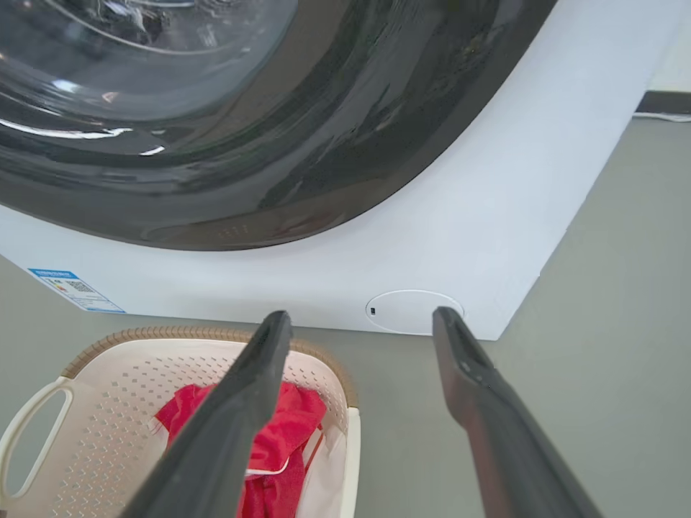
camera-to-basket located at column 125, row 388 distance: 39 cm.
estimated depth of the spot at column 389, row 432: 42 cm.
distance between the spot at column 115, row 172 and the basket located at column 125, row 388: 26 cm.
